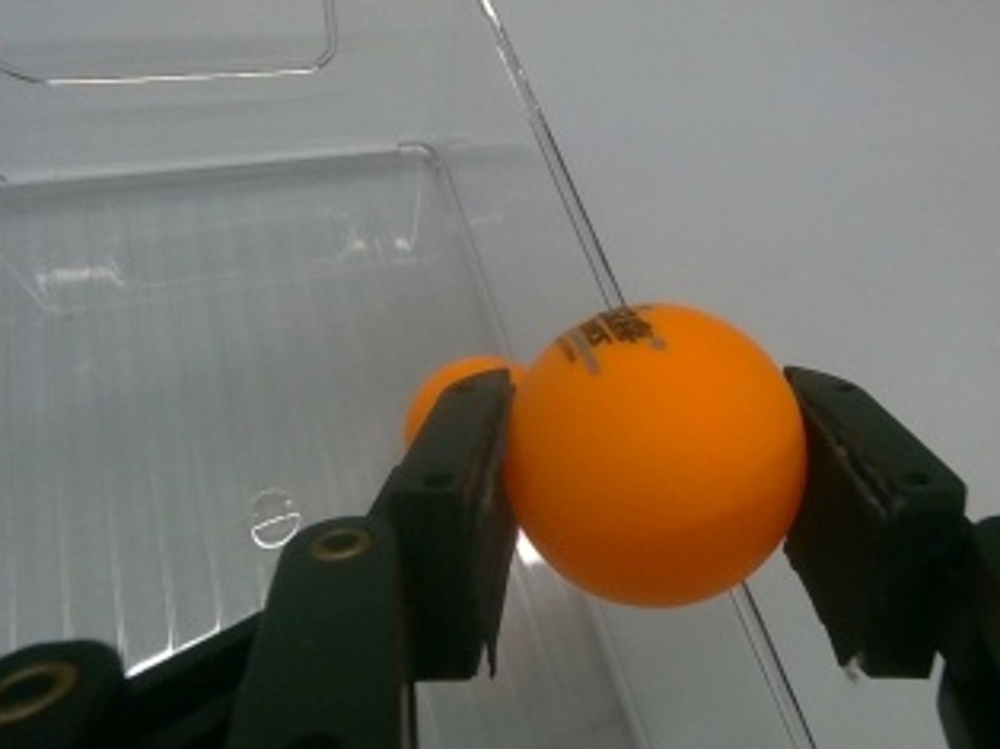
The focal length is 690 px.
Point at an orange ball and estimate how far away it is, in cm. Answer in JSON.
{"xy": [657, 425], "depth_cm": 6.5}
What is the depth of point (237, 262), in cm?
21.5
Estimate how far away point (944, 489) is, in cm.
6.7
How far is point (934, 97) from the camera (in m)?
0.346
